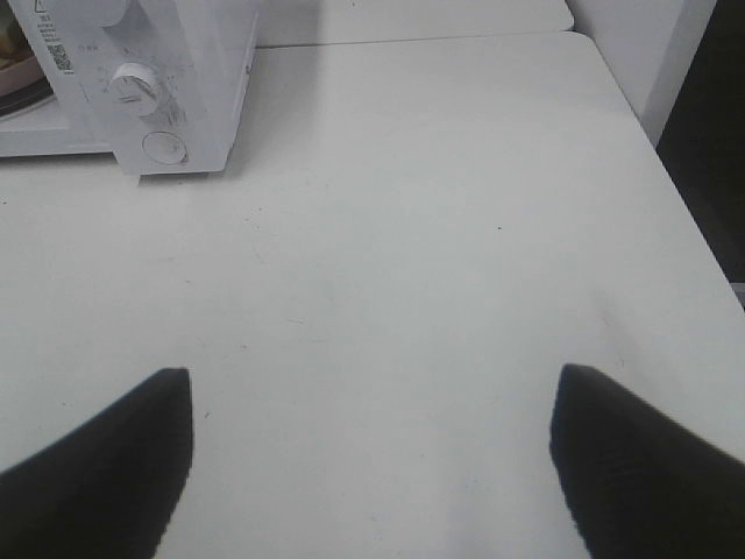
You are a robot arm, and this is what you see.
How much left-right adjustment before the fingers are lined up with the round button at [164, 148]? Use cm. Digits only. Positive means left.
+17.1
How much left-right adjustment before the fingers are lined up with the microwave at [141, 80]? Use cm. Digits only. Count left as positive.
+16.5
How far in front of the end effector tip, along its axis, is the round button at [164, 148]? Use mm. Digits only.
408
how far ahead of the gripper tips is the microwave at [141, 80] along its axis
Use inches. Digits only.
14.1
